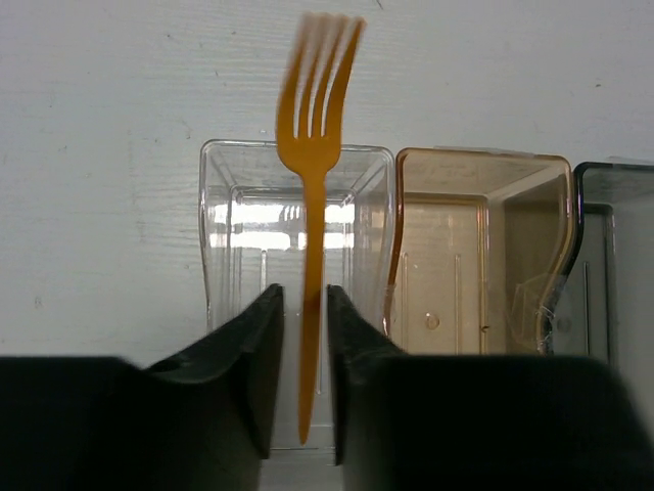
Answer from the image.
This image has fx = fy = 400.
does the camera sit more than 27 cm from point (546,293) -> No.
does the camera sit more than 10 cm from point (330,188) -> Yes.
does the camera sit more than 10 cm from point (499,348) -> Yes.
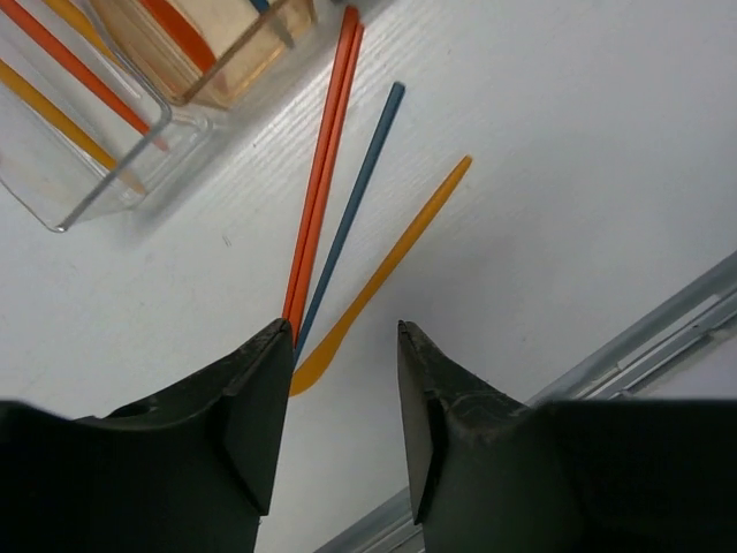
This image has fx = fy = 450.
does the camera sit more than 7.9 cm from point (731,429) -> No.
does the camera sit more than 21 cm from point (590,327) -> Yes.
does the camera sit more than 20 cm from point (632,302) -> Yes.
